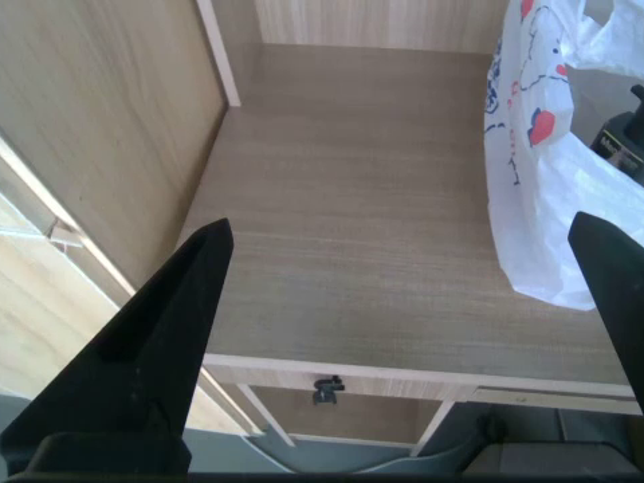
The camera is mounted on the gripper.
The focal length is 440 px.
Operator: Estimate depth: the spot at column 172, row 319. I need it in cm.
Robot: 9.6 centimetres
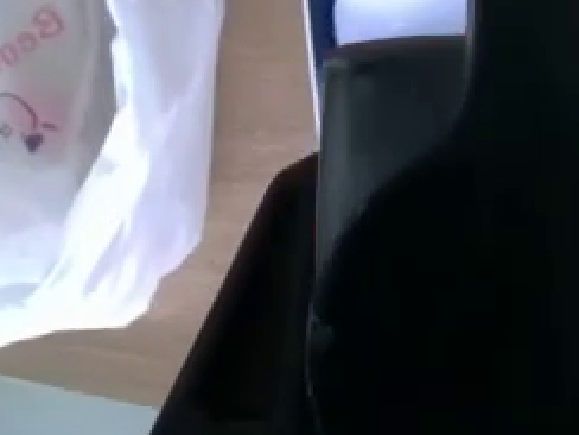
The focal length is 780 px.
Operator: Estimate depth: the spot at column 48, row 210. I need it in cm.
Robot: 44.5 centimetres
